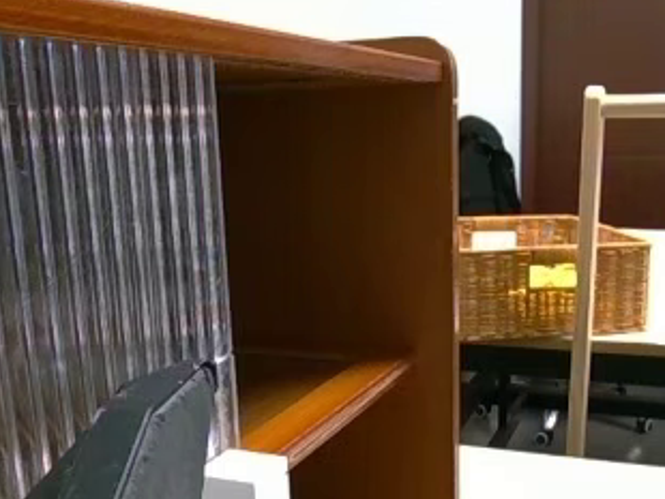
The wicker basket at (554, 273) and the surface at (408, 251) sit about 726 mm from each other.
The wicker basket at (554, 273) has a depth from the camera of 1186 mm.
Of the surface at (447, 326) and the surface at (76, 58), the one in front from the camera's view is the surface at (76, 58).
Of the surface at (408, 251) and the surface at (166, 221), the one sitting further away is the surface at (408, 251).
